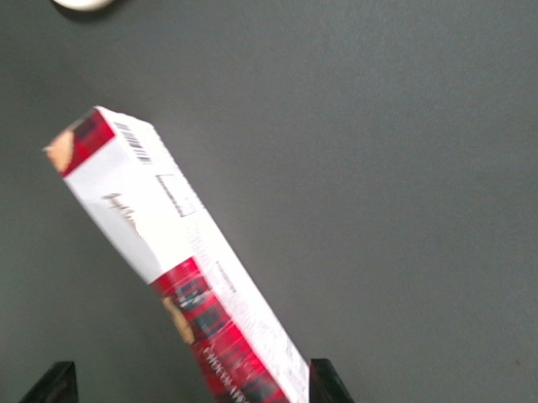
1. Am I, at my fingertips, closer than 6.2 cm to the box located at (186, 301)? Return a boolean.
True
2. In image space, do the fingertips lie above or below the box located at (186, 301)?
Below
